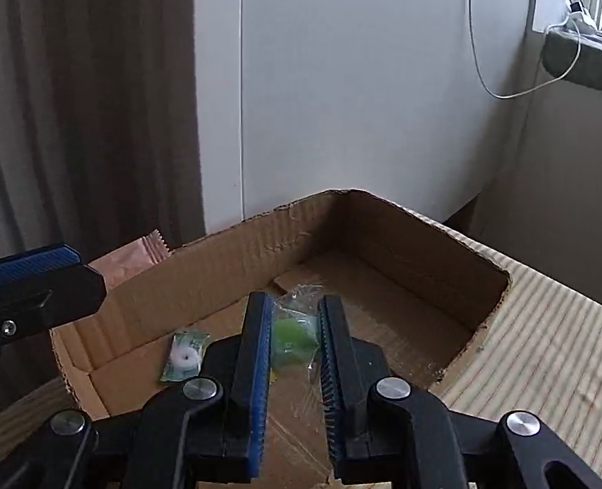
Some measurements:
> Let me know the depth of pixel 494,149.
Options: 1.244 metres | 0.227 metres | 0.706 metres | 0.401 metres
0.706 metres
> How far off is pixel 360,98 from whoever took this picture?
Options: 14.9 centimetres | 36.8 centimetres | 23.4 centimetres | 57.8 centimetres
36.8 centimetres
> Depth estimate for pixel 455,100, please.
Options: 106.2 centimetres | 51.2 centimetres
51.2 centimetres
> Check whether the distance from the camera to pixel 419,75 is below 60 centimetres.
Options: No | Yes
Yes
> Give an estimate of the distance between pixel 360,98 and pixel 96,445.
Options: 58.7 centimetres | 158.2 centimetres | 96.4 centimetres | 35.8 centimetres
35.8 centimetres
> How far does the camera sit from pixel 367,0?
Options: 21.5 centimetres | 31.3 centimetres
31.3 centimetres
